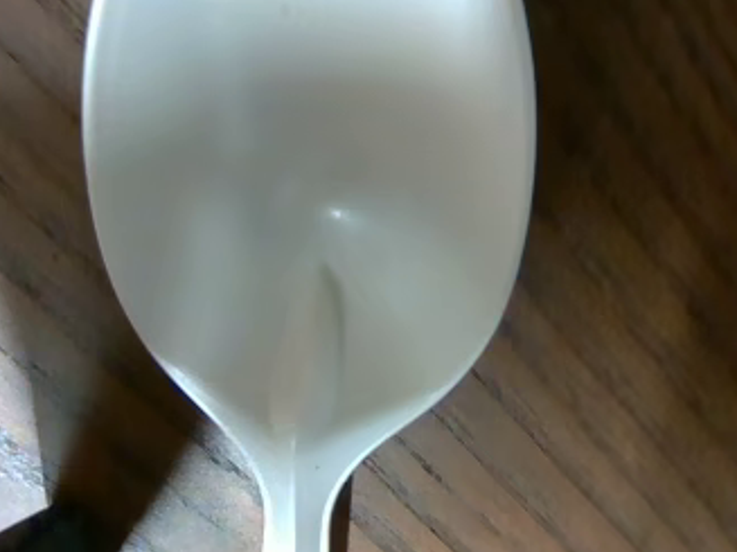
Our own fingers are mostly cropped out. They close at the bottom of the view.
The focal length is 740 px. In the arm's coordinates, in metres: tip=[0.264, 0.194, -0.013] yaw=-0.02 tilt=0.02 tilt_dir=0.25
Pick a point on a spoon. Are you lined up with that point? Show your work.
Spoon: pixel (309, 120)
Where the gripper would land: (419, 543)
Error right in the image ~ -0.011 m
Error up in the image ~ 0.057 m
Image right, in the arm's axes = (cos(yaw), sin(yaw)) = (cos(-0.02), sin(-0.02)) = (1.000, -0.020)
Image up, in the arm's axes = (-sin(yaw), cos(yaw)) = (0.020, 1.000)
Move = error right * image right + error up * image up = -0.011 * (1.000, -0.020) + 0.057 * (0.020, 1.000) = (-0.010, 0.057) m
Goal = tip + move = (0.264, 0.194) + (-0.010, 0.057) = (0.254, 0.251) m
Length of the move = sqrt((-0.010)**2 + 0.057**2) = 0.058 m
Lined up (within 0.02 m)? 0.058 >= 0.02, so no
